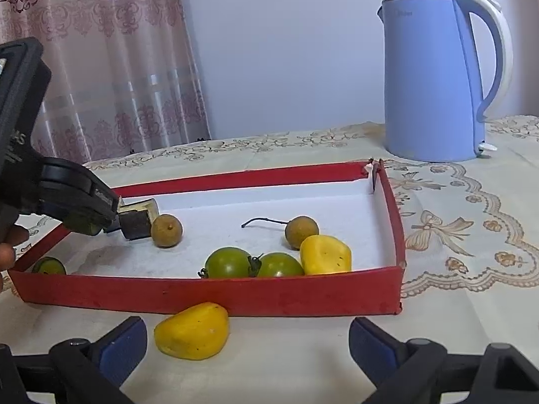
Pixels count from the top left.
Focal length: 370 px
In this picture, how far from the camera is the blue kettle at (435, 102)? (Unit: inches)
16.3 inches.
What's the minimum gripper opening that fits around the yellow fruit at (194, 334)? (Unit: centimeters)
3.0 centimeters.
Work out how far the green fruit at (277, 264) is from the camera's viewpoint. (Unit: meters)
0.223 meters.
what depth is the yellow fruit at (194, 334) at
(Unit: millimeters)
198 millimeters.
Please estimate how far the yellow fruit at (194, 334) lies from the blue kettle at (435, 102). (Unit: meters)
0.410 meters.
